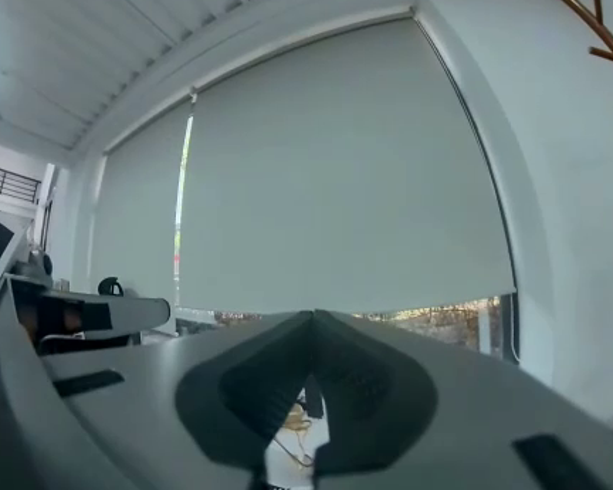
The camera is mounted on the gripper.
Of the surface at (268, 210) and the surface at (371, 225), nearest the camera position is the surface at (371, 225).
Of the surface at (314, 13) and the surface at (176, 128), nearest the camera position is the surface at (314, 13).
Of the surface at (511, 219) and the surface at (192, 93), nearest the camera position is the surface at (511, 219).
